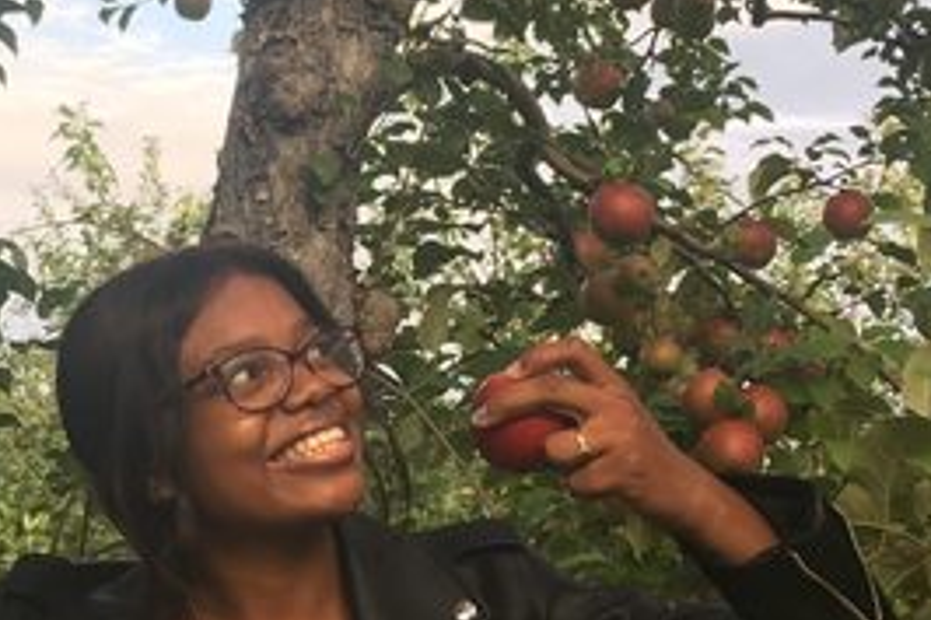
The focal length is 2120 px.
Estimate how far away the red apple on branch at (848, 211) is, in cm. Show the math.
Edges: (821, 212), (874, 212)
Real size: about 9.4 cm
Apparent size = 874 - 821 = 53 px
Distance = focal length * real size / apparent size = 2120 * 9.4 / 53 = 376.0 cm
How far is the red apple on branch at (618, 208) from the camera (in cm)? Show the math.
Edges: (587, 211), (658, 211)
Real size: about 11.4 cm
Apparent size = 658 - 587 = 71 px
Distance = focal length * real size / apparent size = 2120 * 11.4 / 71 = 340.4 cm
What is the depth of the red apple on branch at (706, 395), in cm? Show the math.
Edges: (680, 395), (739, 395)
Real size: about 7.2 cm
Apparent size = 739 - 680 = 59 px
Distance = focal length * real size / apparent size = 2120 * 7.2 / 59 = 258.7 cm
